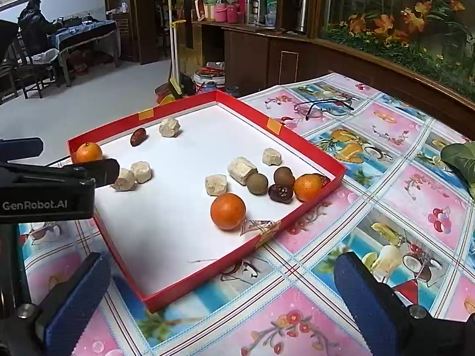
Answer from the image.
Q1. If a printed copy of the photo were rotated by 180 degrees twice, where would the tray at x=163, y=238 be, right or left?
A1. left

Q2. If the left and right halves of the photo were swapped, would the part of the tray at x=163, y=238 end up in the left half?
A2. no

